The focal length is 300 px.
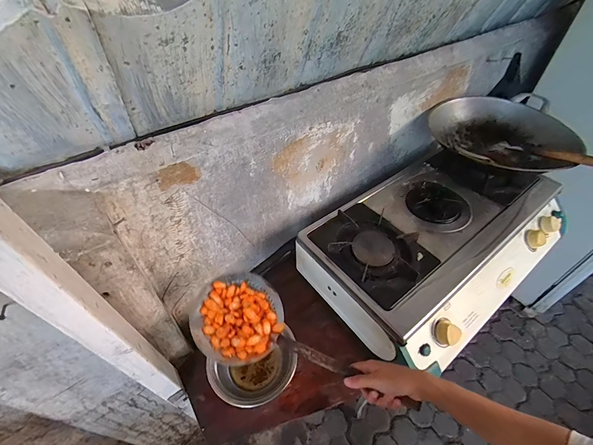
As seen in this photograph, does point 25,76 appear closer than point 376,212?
Yes

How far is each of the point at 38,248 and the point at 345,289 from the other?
0.53 m

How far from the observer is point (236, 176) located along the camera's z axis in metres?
0.62

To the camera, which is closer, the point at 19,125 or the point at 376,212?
the point at 19,125

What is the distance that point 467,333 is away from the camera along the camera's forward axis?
63.9 centimetres

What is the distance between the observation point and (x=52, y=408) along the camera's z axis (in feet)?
1.79

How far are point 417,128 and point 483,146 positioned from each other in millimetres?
220

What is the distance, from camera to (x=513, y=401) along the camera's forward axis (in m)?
1.29

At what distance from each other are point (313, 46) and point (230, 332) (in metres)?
0.62

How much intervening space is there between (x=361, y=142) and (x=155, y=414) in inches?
37.49

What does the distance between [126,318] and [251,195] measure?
0.34m

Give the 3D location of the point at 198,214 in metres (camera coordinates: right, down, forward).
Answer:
(-0.207, -0.017, 0.622)

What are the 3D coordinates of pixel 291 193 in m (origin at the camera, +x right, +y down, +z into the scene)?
(-0.012, -0.076, 0.769)

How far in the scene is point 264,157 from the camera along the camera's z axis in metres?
0.64

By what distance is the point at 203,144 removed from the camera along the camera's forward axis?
0.55 meters

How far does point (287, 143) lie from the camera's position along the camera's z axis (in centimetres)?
65.4

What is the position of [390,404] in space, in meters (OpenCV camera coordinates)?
(0.142, 0.274, 0.447)

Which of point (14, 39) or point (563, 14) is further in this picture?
point (563, 14)

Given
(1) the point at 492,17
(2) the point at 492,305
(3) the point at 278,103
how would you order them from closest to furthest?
(3) the point at 278,103 < (2) the point at 492,305 < (1) the point at 492,17

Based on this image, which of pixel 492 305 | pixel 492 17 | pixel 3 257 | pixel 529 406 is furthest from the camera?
pixel 529 406

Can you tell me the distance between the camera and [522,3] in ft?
3.67

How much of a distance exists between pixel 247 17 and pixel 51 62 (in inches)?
11.24

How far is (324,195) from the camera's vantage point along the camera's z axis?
2.845ft
